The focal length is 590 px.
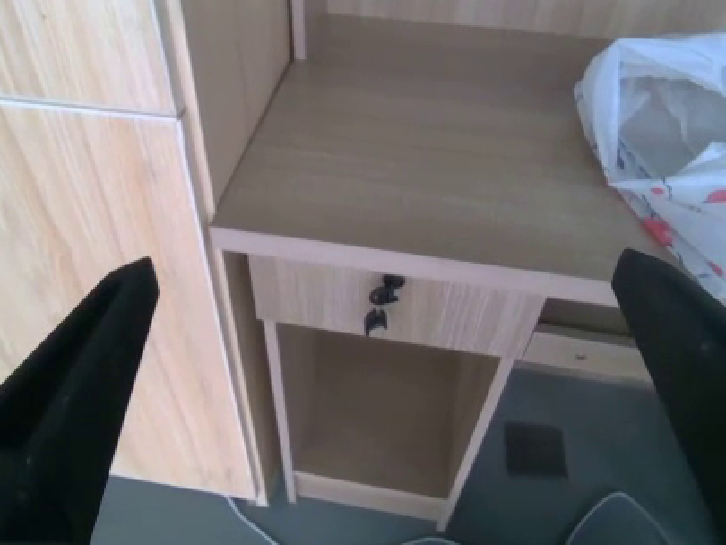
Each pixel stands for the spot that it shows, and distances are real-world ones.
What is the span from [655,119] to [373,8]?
0.400 m

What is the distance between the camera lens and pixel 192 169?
1.671 feet

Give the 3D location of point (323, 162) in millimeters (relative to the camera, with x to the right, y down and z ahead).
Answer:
(-42, -114, 622)

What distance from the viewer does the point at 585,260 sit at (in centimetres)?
54.5

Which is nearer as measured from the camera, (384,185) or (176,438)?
(384,185)

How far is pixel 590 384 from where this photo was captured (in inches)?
49.69

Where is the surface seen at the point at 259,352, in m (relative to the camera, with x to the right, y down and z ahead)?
(-0.138, 0.107, 0.770)

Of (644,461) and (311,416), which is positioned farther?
(644,461)

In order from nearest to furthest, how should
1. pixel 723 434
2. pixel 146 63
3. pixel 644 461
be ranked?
pixel 723 434
pixel 146 63
pixel 644 461

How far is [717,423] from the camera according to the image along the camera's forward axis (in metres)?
0.095

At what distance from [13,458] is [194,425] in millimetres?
809

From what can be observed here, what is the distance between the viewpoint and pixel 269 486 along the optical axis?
3.299ft

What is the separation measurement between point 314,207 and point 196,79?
16.3 cm

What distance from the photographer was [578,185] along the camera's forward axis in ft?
2.027

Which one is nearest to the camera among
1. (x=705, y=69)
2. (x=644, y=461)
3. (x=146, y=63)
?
(x=146, y=63)

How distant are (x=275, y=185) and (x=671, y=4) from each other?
1.926ft

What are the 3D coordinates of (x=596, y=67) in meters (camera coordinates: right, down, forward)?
(0.227, -0.200, 0.599)

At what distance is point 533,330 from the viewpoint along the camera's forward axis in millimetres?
607

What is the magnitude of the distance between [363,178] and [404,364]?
603 millimetres

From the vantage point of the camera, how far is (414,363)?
1144mm

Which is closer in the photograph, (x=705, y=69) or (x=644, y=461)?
(x=705, y=69)

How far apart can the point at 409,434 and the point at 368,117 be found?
1.962 ft

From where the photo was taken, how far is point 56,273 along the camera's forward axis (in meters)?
0.624
